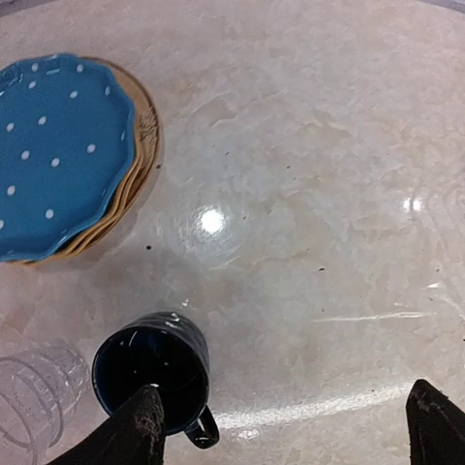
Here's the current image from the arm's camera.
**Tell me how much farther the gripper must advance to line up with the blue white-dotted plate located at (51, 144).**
roughly 185 millimetres

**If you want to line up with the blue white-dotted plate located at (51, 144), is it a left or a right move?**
left

